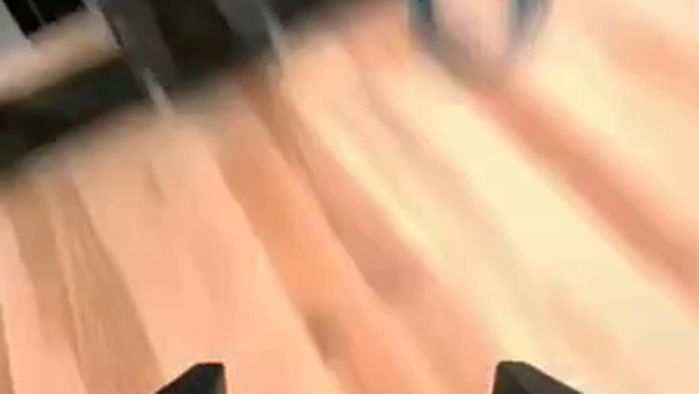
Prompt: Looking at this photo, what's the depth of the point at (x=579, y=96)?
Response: Approximately 20.1 inches.

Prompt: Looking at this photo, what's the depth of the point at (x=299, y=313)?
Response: Approximately 17.4 inches.

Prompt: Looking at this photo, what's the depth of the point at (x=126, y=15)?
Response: Approximately 23.3 inches.

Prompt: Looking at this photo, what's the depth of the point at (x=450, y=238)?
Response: Approximately 17.9 inches.

